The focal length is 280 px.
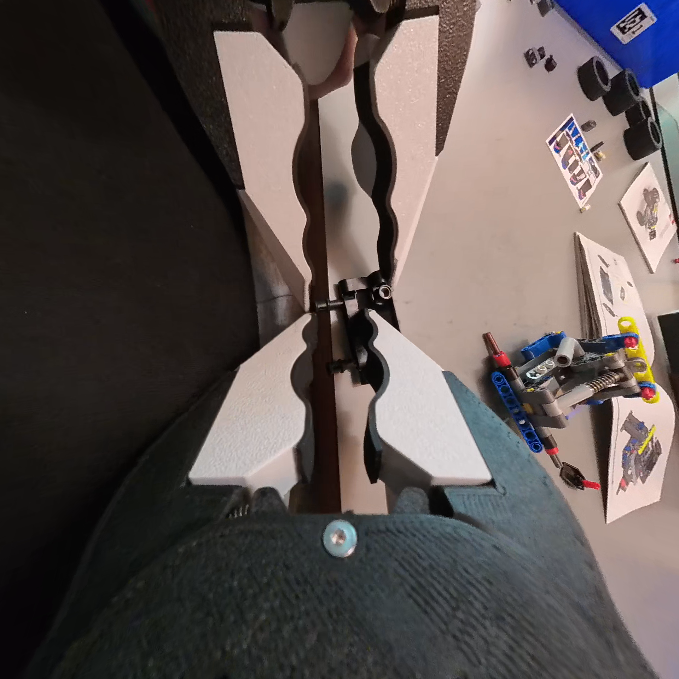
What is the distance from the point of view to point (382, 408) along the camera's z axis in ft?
0.261

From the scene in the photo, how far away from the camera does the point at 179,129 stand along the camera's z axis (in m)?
0.107

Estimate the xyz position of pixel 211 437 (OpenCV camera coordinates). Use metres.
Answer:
(-0.032, 0.025, 0.072)

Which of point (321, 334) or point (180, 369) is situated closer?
point (180, 369)

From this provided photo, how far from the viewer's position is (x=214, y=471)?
0.064 metres

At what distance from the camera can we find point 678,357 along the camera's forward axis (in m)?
0.332

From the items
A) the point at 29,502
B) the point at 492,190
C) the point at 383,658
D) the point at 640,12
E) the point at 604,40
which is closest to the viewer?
the point at 383,658

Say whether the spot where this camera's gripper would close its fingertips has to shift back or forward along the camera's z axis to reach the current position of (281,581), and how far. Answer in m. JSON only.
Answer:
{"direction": "back", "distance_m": 0.108}

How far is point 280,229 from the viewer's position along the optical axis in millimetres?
116

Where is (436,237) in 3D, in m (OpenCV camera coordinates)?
(0.066, -0.070, 0.195)

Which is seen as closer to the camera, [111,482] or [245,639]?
[245,639]

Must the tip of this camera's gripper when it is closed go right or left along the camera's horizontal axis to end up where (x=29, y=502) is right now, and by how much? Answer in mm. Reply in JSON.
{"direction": "left", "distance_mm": 79}

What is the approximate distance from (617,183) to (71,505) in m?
0.546

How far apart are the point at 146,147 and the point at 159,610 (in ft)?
0.393

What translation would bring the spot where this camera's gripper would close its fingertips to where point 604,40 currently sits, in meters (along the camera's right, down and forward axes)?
(0.343, -0.373, 0.217)

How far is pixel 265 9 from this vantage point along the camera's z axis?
91mm

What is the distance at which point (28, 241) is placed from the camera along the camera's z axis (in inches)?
3.11

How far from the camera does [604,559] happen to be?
0.236 m

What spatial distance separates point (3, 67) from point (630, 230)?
52.7cm

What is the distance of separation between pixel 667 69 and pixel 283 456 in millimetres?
715

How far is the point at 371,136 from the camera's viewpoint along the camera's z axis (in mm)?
117

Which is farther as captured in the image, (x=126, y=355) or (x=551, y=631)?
(x=126, y=355)

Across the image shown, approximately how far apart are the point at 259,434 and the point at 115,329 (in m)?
0.046

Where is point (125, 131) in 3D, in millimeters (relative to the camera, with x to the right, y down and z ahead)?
(-65, -64, 87)

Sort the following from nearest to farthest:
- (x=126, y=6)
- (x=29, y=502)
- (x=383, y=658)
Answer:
(x=383, y=658) < (x=29, y=502) < (x=126, y=6)

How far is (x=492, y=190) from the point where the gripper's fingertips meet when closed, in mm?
181

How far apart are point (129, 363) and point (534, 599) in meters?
0.097
